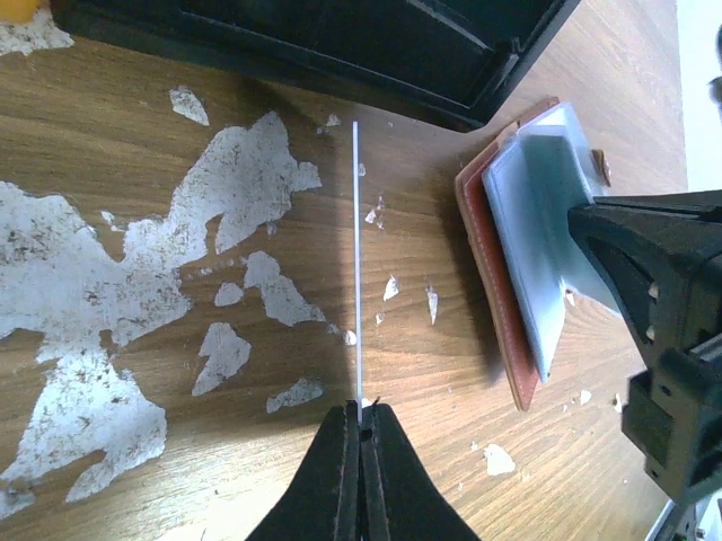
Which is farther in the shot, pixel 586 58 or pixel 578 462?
pixel 586 58

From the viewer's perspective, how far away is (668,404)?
0.109 metres

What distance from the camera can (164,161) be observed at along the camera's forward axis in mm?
103

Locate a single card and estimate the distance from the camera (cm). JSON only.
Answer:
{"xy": [358, 249], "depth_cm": 14.6}

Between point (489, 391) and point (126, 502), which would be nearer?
point (126, 502)

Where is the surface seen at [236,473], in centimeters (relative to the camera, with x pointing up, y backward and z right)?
(-5.1, -11.2, -3.1)

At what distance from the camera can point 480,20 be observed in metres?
0.115

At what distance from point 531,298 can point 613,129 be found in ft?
0.793

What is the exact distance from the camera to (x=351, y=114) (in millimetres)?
146

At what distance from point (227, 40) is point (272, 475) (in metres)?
0.105

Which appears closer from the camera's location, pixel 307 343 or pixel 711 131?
pixel 307 343

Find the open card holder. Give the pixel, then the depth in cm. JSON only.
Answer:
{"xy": [487, 259], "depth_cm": 17.3}

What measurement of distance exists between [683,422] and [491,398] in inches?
3.80

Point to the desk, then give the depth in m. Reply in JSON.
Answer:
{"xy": [451, 383], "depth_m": 0.179}

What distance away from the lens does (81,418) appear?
0.089m

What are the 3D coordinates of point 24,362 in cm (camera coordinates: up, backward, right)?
(-1.7, -8.3, -6.4)

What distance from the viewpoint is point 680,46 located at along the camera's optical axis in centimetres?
59.3

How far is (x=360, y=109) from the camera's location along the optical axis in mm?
149

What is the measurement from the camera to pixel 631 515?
33.4 centimetres

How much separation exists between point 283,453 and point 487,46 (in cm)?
12.7
